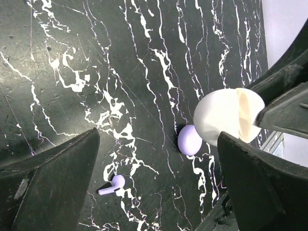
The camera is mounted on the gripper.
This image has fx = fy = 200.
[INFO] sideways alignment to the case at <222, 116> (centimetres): right: 4.4
